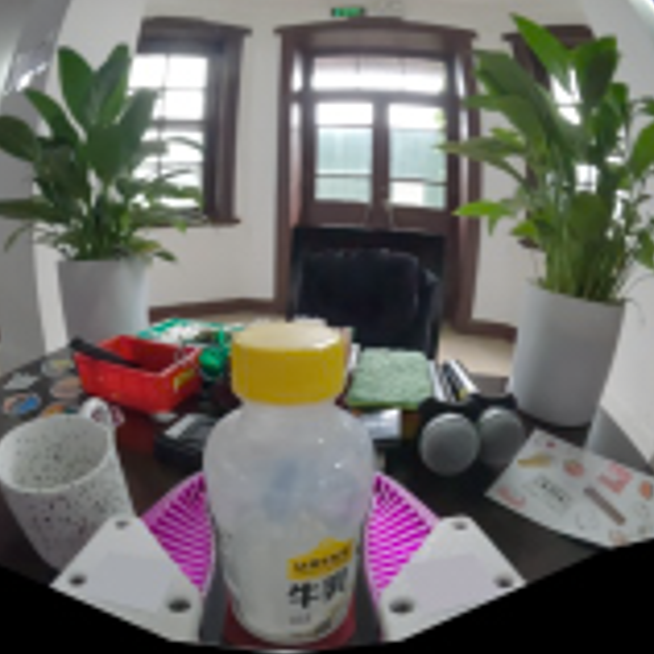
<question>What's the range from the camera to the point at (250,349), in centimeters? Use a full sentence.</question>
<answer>The camera is separated from the point at (250,349) by 11.6 centimeters.</answer>
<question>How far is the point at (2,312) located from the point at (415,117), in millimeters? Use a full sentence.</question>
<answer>The segment joining the point at (2,312) and the point at (415,117) has a length of 3351 millimeters.</answer>
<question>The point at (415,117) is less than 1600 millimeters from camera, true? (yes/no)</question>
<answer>no</answer>
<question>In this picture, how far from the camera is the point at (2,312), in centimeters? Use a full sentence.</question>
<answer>The point at (2,312) has a depth from the camera of 95.9 centimeters.</answer>
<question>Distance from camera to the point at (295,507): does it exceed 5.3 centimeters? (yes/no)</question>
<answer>yes</answer>
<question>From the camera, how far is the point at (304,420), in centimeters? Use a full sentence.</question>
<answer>The point at (304,420) appears at a camera distance of 12.3 centimeters.</answer>
